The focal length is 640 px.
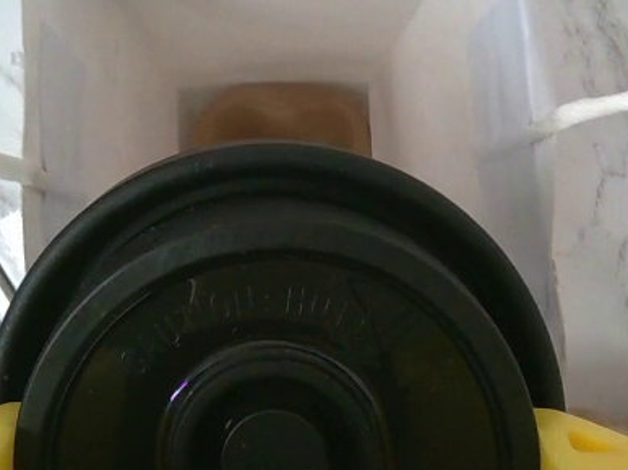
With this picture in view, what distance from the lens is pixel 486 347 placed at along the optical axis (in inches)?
3.20

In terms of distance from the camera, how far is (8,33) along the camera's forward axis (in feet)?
1.307

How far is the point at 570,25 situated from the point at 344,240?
0.399m

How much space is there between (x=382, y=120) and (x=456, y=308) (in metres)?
0.275

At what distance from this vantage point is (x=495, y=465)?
83mm

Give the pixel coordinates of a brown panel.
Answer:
(275,115)

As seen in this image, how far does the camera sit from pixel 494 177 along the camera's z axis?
20.4cm

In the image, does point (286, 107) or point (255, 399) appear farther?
point (286, 107)

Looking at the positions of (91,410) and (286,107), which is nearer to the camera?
(91,410)

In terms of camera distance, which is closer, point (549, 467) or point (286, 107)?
point (549, 467)

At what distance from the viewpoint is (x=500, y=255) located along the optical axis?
0.095m

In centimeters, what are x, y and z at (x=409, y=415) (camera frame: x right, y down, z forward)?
(1.2, 2.2, 8.2)

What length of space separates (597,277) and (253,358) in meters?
0.384

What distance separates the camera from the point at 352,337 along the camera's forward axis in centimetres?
8.1

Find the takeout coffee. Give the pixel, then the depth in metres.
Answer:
[271, 342], 0.079 metres

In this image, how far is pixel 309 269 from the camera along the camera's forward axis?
8.0 cm

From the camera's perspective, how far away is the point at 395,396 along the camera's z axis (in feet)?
0.268

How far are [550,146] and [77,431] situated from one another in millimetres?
138

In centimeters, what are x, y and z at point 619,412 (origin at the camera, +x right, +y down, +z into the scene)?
(18.8, 10.9, 41.3)
